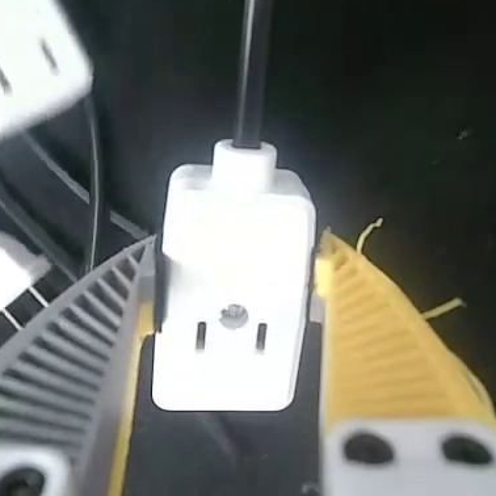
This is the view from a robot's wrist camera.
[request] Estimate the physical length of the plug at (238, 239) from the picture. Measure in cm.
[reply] 5.7 centimetres
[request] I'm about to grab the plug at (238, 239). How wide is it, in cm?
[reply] 2.9 centimetres
